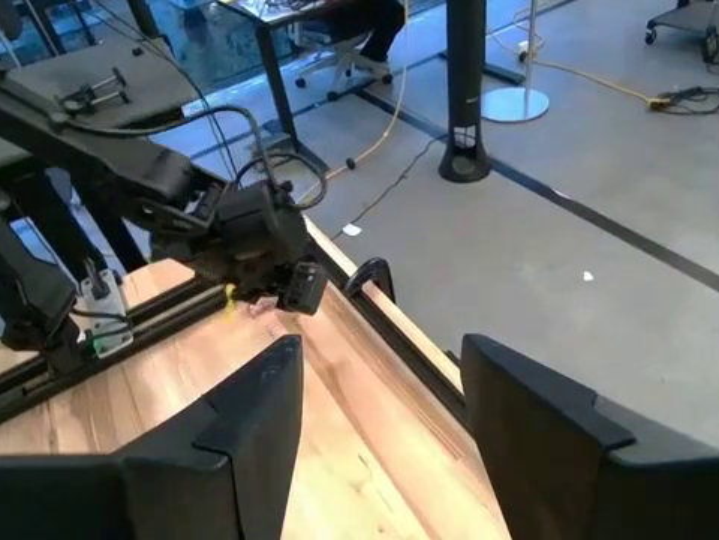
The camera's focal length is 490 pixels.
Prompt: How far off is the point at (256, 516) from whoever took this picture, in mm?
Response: Close to 68mm.

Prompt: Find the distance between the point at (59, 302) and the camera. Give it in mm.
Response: Close to 557mm.

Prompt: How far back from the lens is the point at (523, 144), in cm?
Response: Approximately 250.6cm.

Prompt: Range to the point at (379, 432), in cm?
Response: I'd say 53.2cm.

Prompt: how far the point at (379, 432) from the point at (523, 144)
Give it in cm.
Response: Looks like 228.5cm.

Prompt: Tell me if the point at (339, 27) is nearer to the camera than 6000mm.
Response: Yes.

